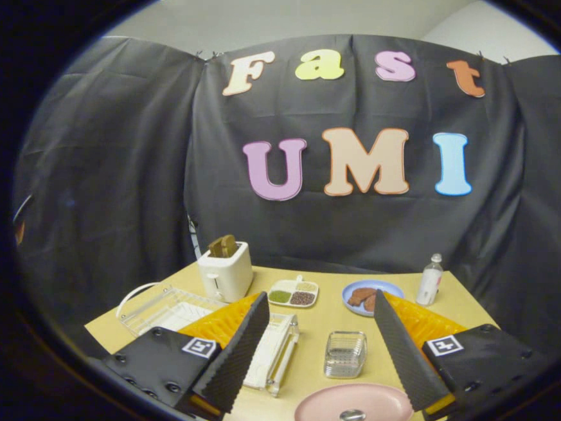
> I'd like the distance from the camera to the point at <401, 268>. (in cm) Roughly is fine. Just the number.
80
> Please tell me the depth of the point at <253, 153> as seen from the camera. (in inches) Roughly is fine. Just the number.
39
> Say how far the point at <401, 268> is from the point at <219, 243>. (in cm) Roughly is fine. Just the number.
78
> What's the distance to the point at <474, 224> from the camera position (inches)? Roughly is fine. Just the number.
25
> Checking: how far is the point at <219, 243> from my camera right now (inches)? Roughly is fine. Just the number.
28
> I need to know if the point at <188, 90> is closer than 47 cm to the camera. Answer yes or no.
no
